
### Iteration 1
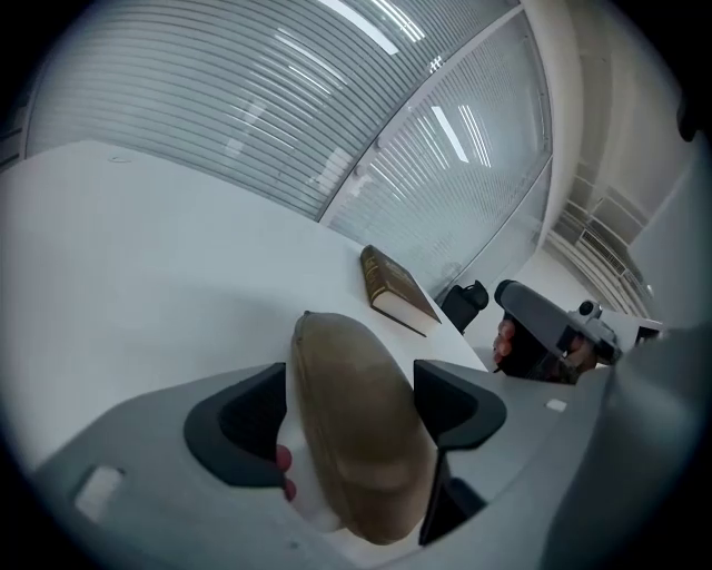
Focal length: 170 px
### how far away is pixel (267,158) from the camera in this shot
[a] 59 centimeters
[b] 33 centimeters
b

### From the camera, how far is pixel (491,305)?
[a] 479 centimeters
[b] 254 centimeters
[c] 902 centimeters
b

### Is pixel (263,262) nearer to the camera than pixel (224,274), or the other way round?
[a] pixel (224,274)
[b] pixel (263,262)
a


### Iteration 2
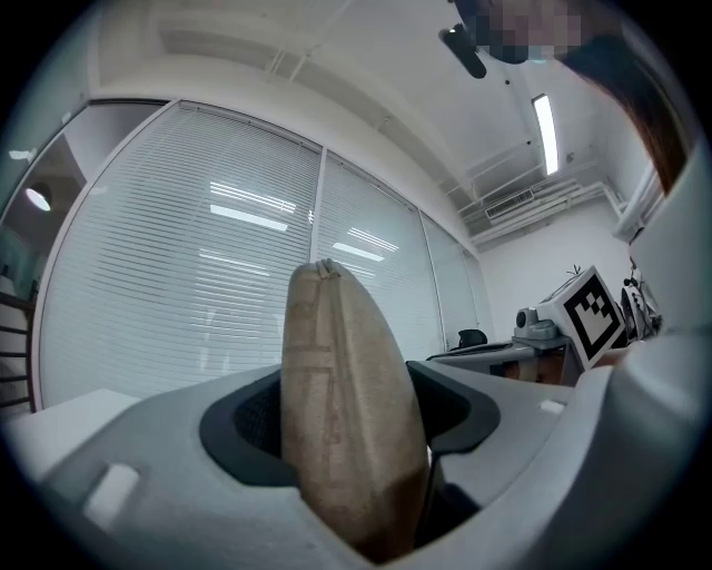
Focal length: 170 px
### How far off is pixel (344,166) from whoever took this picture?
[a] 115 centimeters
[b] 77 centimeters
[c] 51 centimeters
a

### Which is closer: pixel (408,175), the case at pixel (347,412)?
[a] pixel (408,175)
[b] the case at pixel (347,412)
b

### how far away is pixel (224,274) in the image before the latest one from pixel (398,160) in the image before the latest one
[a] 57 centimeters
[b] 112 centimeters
a

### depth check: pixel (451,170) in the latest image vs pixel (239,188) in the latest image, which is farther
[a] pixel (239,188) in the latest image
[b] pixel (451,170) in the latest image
b

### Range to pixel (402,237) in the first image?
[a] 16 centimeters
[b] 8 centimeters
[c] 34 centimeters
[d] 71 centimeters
d

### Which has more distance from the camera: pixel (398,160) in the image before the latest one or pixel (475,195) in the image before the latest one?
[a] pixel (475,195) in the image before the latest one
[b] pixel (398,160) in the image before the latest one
a

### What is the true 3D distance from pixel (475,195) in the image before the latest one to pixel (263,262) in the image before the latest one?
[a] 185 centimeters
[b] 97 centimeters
b

